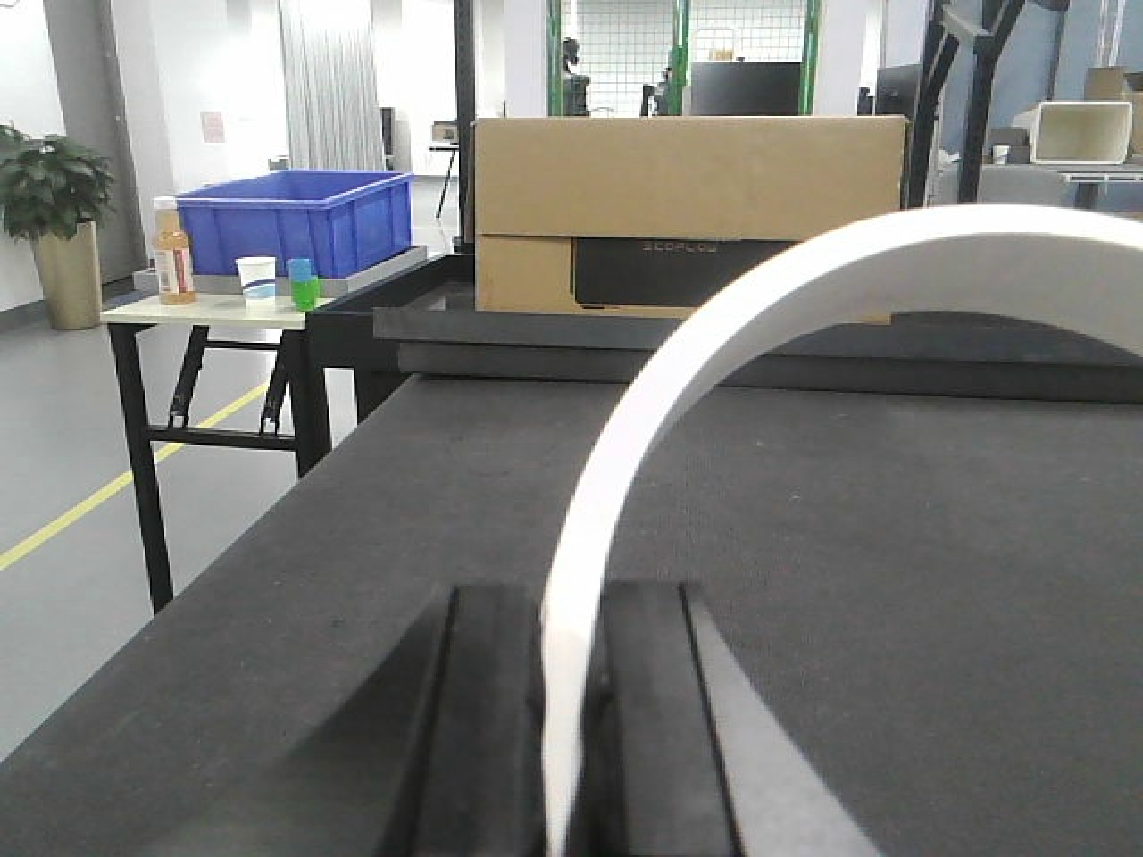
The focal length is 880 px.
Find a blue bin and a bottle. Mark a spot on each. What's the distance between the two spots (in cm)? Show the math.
Blue bin: pixel (302, 218), depth ≈ 154.9 cm
Bottle: pixel (174, 249), depth ≈ 148.3 cm
Difference across the image ≈ 20.6 cm
Depth difference = 154.9 − 148.3 = 6.6 cm
Distance = √(difference across the image² + depth difference²) = √(20.6² + 6.6²) = 21.6 cm
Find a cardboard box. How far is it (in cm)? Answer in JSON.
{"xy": [688, 215], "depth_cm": 94.2}
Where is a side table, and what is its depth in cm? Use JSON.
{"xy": [195, 315], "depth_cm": 146.7}
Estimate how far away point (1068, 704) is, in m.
0.470
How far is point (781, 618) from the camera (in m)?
0.545
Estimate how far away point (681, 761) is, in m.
0.075
